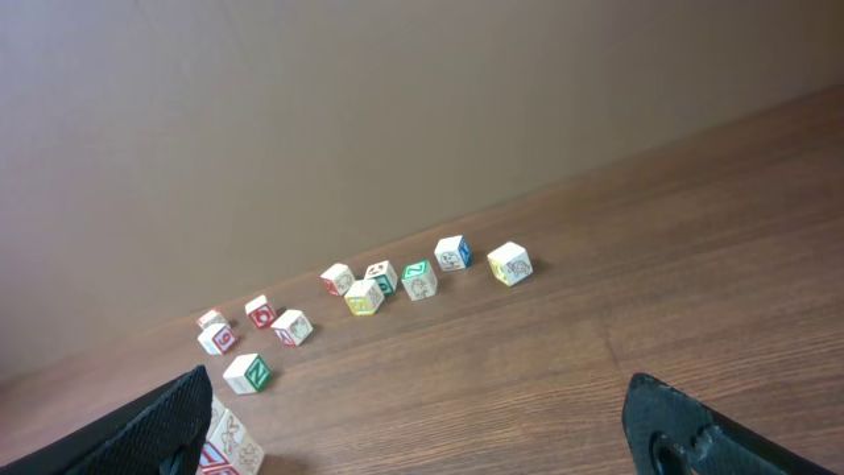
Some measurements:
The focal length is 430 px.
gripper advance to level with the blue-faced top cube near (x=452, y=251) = 14.7 in
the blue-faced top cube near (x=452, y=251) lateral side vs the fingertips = right
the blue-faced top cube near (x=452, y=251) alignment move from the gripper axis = 1.5 in right; 6.0 in down
